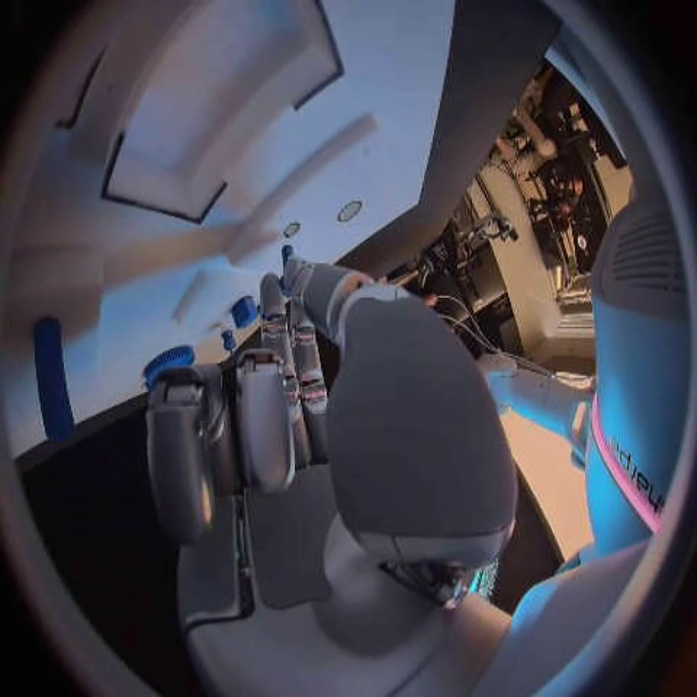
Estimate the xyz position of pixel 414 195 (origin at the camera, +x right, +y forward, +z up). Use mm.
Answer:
(82, 194, 142)

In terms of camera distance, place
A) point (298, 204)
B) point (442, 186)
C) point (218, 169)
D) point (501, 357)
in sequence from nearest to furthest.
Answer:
1. point (218, 169)
2. point (298, 204)
3. point (442, 186)
4. point (501, 357)

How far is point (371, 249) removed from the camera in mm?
295

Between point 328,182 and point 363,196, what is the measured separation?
49 millimetres

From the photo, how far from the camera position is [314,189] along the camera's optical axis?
0.103m

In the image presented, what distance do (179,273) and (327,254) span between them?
0.499 ft

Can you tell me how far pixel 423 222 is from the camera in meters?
0.320

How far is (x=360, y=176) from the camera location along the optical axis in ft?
0.386

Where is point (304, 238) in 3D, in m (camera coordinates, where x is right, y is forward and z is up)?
(-0.033, 0.147, 0.070)

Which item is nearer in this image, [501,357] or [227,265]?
[227,265]

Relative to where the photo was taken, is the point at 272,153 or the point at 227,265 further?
the point at 227,265

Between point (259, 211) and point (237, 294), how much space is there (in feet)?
0.269

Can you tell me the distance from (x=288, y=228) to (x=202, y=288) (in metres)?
0.072

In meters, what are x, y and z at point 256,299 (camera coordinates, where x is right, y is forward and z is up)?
(-0.091, 0.188, 0.039)

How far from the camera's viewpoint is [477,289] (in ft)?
4.172

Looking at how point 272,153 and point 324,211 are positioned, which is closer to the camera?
point 272,153

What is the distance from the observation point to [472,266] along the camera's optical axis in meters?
1.260

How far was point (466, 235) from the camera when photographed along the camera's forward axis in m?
1.184

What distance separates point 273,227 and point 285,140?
5.1 centimetres

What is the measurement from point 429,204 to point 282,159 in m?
0.249

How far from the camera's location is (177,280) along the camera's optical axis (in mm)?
93

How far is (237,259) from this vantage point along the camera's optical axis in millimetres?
119

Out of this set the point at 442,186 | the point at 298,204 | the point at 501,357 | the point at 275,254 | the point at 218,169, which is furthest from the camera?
the point at 501,357
